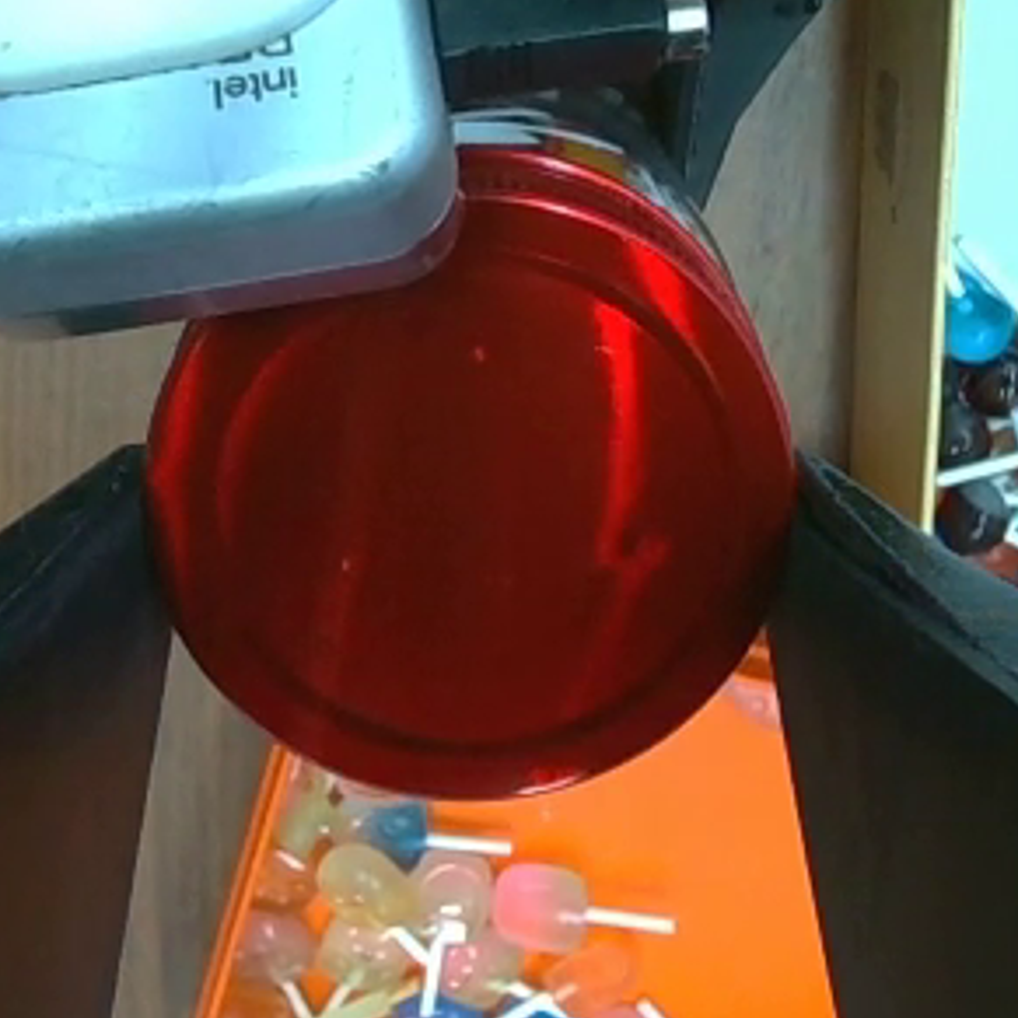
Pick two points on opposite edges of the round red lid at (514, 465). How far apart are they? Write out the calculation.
Real span ≈ 6.1 cm
Opposite edges: (224, 691), (735, 294)
Span in pixels = sqrt((735 - 224)^2 + (691 - 294)^2) = 647 px
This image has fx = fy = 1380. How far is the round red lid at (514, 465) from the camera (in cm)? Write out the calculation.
Depth = focal length * real span / span in pixels = 1380 * 6.1 / 647 = 13.0 cm
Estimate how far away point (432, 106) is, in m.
0.087
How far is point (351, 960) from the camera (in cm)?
32.0
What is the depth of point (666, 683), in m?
0.130
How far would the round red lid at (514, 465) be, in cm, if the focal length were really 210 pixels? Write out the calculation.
Depth = focal length * real span / span in pixels = 210 * 6.1 / 647 = 2.0 cm
